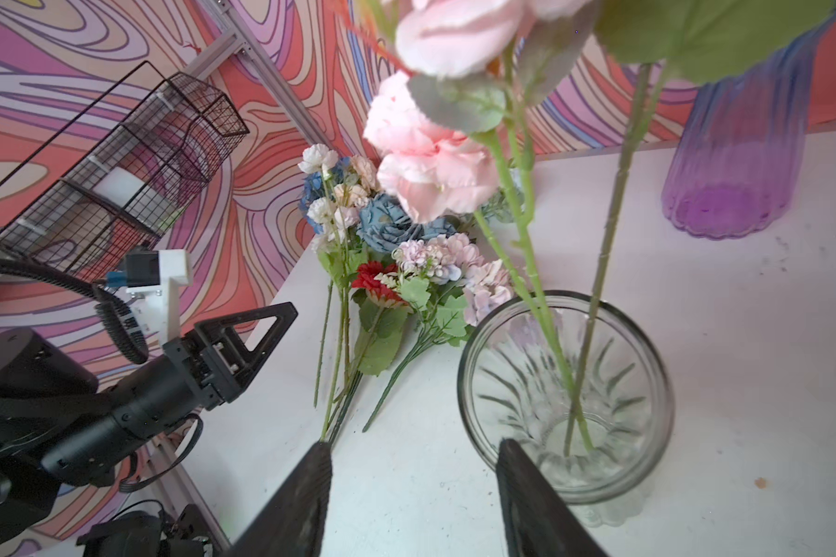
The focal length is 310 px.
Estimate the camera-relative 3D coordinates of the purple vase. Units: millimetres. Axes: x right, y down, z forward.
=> (301, -105, 290)
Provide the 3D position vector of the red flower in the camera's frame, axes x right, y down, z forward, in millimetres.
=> (-42, 18, 395)
